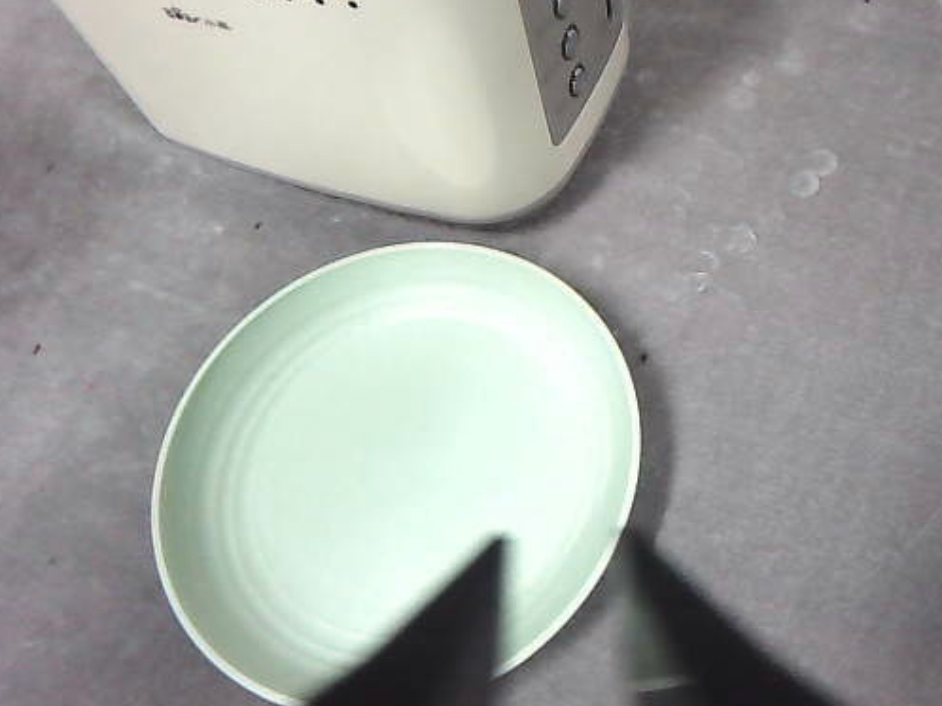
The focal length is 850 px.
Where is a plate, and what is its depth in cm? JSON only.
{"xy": [426, 398], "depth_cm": 37.5}
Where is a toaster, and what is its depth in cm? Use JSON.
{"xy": [418, 57], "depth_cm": 31.3}
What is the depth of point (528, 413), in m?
0.36
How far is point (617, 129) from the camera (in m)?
0.44
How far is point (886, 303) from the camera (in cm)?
36.8
